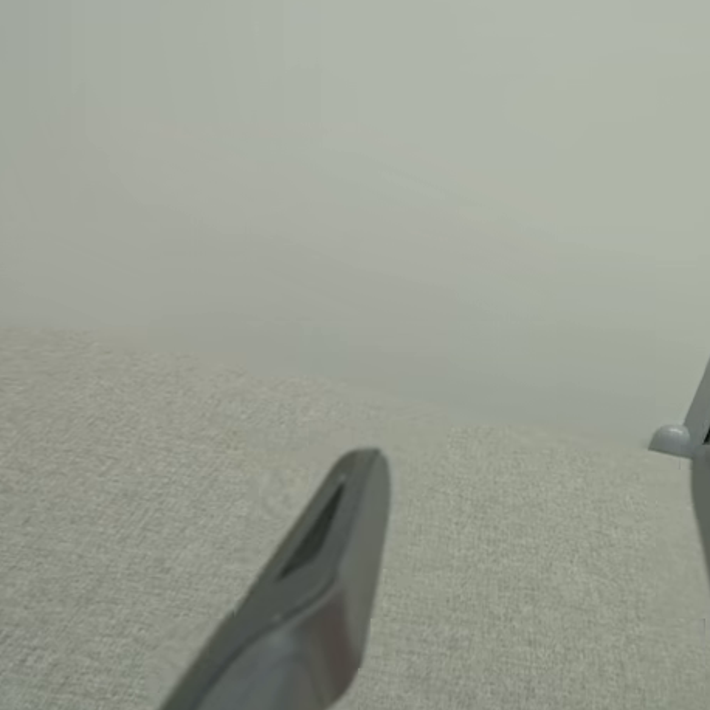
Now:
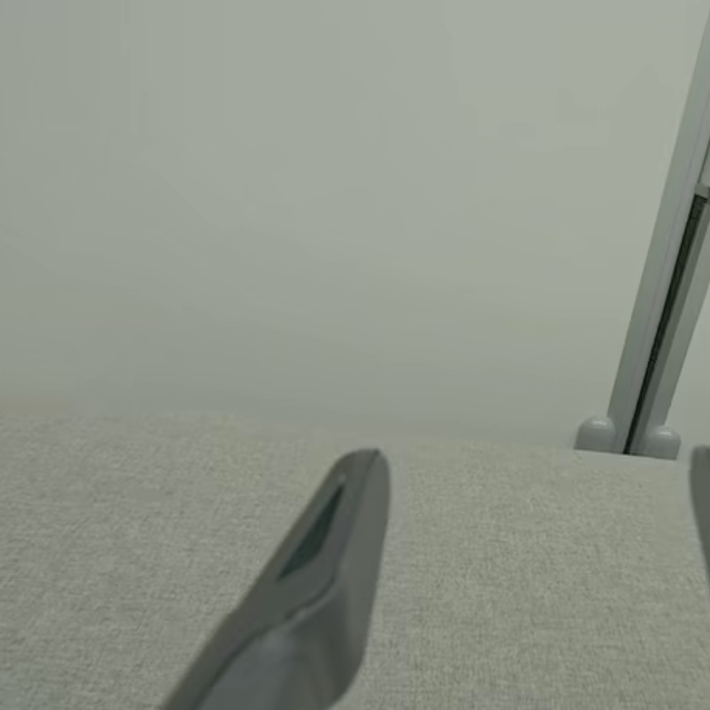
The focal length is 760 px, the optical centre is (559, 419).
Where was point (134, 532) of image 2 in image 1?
[264, 481]
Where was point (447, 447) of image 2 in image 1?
[548, 436]
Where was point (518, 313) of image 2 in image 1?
[610, 313]
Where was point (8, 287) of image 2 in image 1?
[129, 234]
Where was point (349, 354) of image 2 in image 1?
[441, 334]
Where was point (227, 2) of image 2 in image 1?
out of view
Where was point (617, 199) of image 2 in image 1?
out of view
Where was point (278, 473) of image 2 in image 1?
[393, 442]
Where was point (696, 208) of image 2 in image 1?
out of view
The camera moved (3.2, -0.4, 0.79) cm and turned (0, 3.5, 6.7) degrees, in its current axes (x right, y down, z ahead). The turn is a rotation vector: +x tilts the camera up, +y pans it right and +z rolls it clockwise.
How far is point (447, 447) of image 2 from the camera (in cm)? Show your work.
Same point in image 1: (548, 436)
Lens distortion: small
Corrected for the turn = (548, 436) rotated by (0, -3.5, -6.7) degrees = (504, 440)
Shift in x = 504 - 447 = 57 px
Pixels from centre = 504 - 559 = -55 px
Depth = (focal length * move right - pixels from centre * move ahead) / shift = (760 * 3.2 - (-55) * 0.79) / 57 = (2432 - (-43.45)) / 57 = 2475.45 / 57 = 43.4 cm
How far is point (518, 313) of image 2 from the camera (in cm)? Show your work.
Same point in image 1: (610, 313)
Lens distortion: small
Corrected for the turn = (610, 313) rotated by (0, -3.5, -6.7) degrees = (551, 311)
Shift in x = 551 - 518 = 33 px
Pixels from centre = 551 - 559 = -8 px
Depth = (focal length * move right - pixels from centre * move ahead) / shift = (760 * 3.2 - (-8) * 0.79) / 33 = (2432 - (-6.32)) / 33 = 2438.32 / 33 = 73.9 cm
